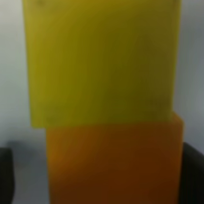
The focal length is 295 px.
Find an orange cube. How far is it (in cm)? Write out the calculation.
Position in the image: (114, 163)
Endpoints: (47, 158), (181, 158)
Apparent size = 181 - 47 = 134 px
Real size: about 4.2 cm
Depth = focal length * real size / apparent size = 295 * 4.2 / 134 = 9.2 cm
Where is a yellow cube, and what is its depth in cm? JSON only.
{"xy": [101, 48], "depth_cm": 7.9}
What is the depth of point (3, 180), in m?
0.105
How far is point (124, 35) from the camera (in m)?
0.079
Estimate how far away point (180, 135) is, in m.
0.090
